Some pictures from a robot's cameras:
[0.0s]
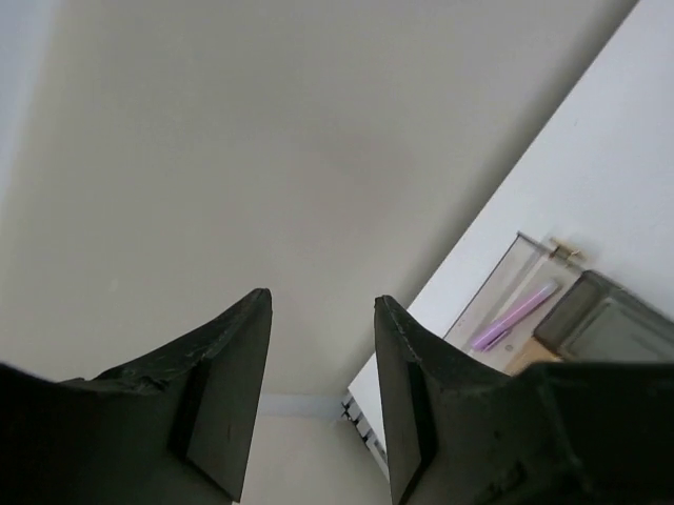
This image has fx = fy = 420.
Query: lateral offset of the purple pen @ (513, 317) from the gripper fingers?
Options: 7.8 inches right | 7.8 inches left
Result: 7.8 inches right
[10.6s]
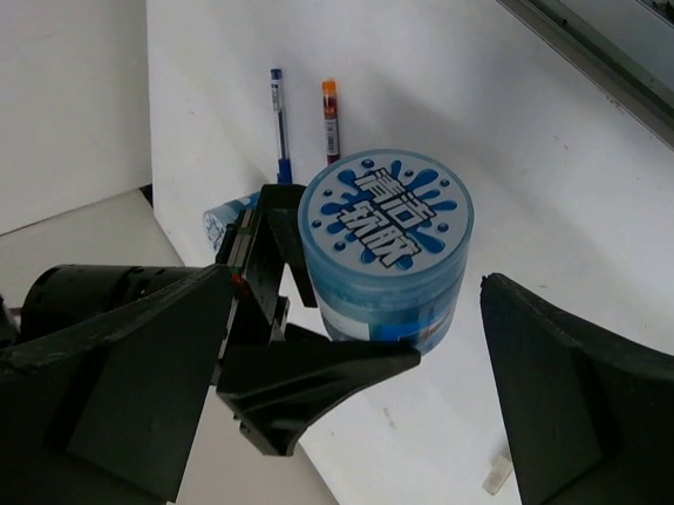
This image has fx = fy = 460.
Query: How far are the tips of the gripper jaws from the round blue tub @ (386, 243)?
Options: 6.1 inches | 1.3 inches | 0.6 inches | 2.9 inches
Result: 0.6 inches
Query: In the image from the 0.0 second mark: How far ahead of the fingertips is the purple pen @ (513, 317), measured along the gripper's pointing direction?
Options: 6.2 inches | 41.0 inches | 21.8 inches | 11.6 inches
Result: 6.2 inches
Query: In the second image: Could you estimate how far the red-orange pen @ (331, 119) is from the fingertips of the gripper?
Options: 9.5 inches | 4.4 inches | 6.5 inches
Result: 9.5 inches
